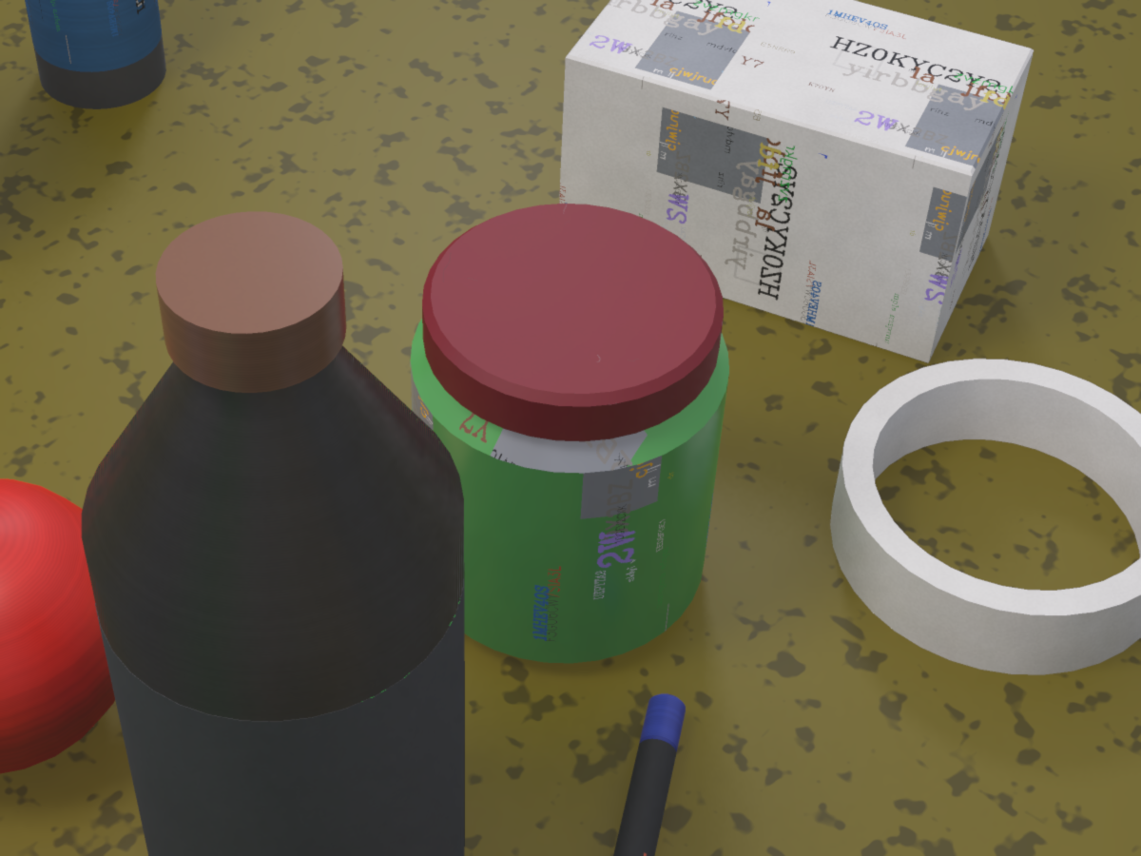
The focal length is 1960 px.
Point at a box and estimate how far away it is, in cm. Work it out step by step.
Pixel: (801, 151)
Edges: (564, 92), (993, 209)
Size in the image = sqrt((993 - 564)^2 + (209 - 92)^2) = 445 px
Actual size: about 13.6 cm
Depth = focal length * actual size / size in the image = 1960 * 13.6 / 445 = 59.9 cm
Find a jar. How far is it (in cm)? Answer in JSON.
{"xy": [575, 423], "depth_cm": 43.3}
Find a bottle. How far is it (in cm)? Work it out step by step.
Pixel: (280, 572)
Edges: (82, 533), (463, 533)
Size in the image = 463 - 82 = 381 px
Actual size: about 6.8 cm
Depth = focal length * actual size / size in the image = 1960 * 6.8 / 381 = 35.0 cm
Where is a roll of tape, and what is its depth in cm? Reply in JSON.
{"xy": [956, 598], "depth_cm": 48.7}
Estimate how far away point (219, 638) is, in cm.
33.2
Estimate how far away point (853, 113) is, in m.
0.546
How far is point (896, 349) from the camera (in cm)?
58.1
